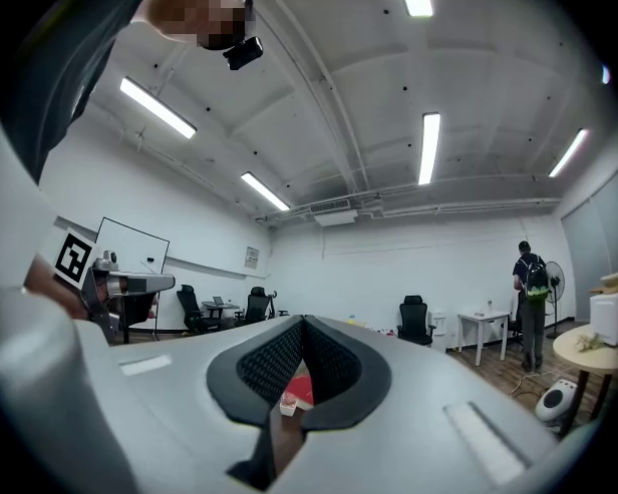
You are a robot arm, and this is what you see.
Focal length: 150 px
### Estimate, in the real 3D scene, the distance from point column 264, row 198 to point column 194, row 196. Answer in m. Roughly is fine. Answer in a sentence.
As the crow flies, point column 264, row 198 to point column 194, row 196 is 1.7 m.

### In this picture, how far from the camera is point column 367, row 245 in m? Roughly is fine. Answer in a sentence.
Measured from the camera, point column 367, row 245 is 3.4 m away.

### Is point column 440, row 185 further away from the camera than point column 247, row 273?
No

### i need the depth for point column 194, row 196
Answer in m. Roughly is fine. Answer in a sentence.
The distance between the lens and point column 194, row 196 is 2.7 m.

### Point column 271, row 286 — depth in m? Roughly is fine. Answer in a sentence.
The camera's distance to point column 271, row 286 comes out to 4.3 m.

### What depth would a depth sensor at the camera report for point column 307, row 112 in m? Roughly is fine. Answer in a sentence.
Measured from the camera, point column 307, row 112 is 1.7 m away.

